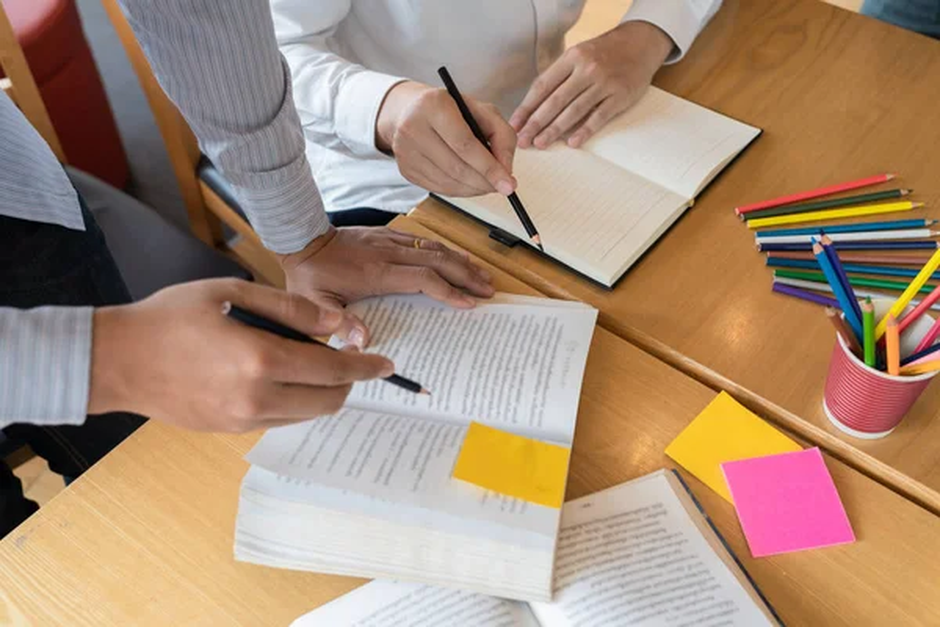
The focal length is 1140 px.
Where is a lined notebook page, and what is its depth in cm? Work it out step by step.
Pixel: (583, 210)
Edges: (448, 198), (671, 223)
Apparent size = √((671 - 448)² + (223 - 198)²) = 224 px
Real size ≈ 20.5 cm
Distance from the camera = focal length · real size / apparent size = 1140 · 20.5 / 224 = 104.3 cm
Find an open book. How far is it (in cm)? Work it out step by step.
Pixel: (414, 452)
Edges: (270, 565), (596, 311)
Apparent size = √((596 - 270)² + (565 - 311)²) = 413 px
Real size ≈ 30.6 cm
Distance from the camera = focal length · real size / apparent size = 1140 · 30.6 / 413 = 84.5 cm
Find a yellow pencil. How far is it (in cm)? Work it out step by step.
Pixel: (834, 213)
Edges: (748, 224), (923, 204)
Apparent size = √((923 - 748)² + (224 - 204)²) = 176 px
Real size ≈ 15.8 cm
Distance from the camera = focal length · real size / apparent size = 1140 · 15.8 / 176 = 102.3 cm
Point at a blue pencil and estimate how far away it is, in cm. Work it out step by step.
Pixel: (849, 228)
Edges: (757, 234), (936, 221)
Apparent size = √((936 - 757)² + (234 - 221)²) = 179 px
Real size ≈ 15.6 cm
Distance from the camera = focal length · real size / apparent size = 1140 · 15.6 / 179 = 99.4 cm
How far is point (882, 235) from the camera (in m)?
0.991
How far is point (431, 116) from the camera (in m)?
1.037
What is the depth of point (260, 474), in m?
0.846
